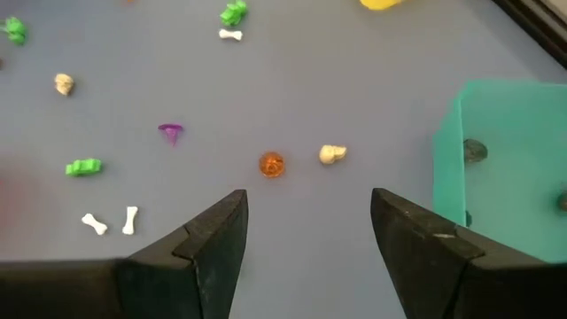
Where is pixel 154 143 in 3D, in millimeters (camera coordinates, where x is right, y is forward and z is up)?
(-128, 289, 14)

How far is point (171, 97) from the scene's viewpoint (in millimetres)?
304

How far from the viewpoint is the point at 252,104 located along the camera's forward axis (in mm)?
291

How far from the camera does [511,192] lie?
0.236 metres

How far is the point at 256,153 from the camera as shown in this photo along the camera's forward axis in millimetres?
274

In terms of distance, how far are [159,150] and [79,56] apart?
17.0cm

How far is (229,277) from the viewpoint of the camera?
82 mm

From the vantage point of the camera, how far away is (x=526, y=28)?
11.04 inches

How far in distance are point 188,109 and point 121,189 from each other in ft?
0.332

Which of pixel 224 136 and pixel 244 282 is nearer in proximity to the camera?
pixel 244 282

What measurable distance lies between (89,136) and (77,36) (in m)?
0.142

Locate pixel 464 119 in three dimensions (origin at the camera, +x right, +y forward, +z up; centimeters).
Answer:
(15.6, 24.4, 3.3)

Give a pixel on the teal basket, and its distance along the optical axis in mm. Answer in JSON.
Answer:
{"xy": [505, 141], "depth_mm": 249}

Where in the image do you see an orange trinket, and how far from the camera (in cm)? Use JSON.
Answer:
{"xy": [271, 164], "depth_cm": 25.9}

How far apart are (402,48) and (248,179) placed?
0.203 meters

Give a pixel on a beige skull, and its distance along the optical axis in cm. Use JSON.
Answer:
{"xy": [330, 154], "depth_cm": 25.3}

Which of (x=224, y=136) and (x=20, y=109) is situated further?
(x=20, y=109)

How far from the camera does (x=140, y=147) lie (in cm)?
29.0

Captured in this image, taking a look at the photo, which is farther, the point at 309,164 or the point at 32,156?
the point at 32,156

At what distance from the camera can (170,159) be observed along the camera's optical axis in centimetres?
28.2
